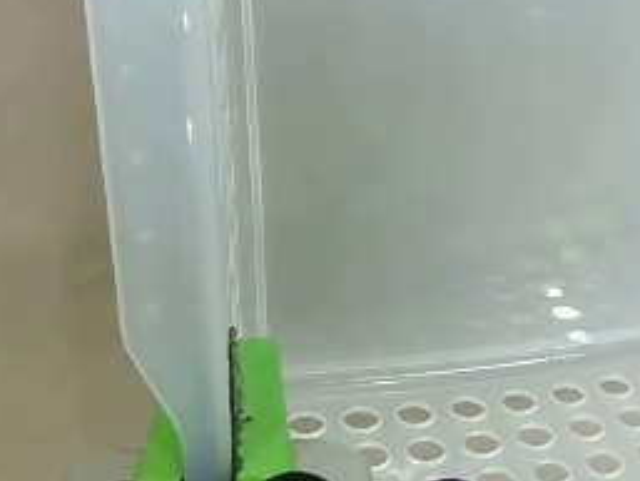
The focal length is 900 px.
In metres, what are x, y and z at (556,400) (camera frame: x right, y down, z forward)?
(0.053, 0.036, 0.196)

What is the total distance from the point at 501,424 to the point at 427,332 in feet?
0.096

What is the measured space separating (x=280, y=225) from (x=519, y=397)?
66 mm

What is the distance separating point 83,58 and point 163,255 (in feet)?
0.278

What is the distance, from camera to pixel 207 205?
10.4 cm

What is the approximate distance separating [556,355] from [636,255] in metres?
0.030

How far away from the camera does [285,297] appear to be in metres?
0.199

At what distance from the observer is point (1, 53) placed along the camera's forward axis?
0.562ft

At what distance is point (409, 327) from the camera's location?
206mm

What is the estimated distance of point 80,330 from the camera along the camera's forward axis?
198 mm

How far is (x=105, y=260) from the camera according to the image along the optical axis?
19.2cm

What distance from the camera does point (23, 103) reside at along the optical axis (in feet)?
0.577

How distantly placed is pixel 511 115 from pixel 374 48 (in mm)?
33

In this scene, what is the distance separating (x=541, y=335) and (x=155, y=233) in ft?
0.433

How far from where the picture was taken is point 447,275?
0.201 m

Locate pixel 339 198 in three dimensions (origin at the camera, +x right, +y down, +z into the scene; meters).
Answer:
(0.004, -0.009, 0.192)

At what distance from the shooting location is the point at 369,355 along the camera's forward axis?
0.680 feet

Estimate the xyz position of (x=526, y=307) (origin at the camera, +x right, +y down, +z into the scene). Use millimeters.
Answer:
(48, 16, 207)
